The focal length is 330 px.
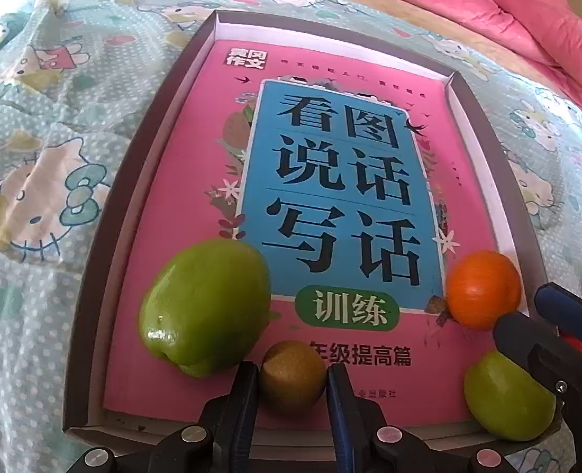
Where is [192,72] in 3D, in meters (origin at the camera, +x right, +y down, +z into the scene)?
(-0.069, -0.119, 0.204)

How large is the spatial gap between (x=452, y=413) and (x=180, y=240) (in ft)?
0.51

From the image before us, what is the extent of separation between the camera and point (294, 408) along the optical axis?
0.341 ft

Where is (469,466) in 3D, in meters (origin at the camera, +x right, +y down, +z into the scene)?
(0.044, 0.054, 0.056)

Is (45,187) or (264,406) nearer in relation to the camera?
(264,406)

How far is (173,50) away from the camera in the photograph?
0.713 feet

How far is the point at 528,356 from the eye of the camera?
0.09 meters

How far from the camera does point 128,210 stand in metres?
0.14

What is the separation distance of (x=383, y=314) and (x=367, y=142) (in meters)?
0.12

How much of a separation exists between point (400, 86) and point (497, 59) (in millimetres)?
378

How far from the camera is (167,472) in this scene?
5.4 centimetres

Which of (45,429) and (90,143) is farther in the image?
(90,143)

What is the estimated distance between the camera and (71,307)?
0.389 ft

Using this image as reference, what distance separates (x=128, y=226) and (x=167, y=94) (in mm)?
86

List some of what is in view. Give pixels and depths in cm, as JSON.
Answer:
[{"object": "large green fruit", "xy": [207, 308], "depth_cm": 9.7}, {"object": "pink book", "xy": [197, 148], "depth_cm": 17.5}, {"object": "kiwi", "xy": [293, 384], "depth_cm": 10.3}]

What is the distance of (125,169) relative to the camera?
132mm

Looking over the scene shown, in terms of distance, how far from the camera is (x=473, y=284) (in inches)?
5.27

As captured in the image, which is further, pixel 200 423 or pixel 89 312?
pixel 89 312
